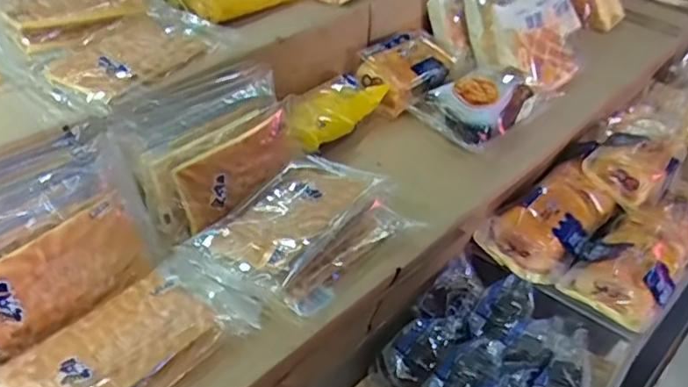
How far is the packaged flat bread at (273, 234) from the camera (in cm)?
51.8
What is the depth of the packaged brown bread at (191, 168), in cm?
53.5
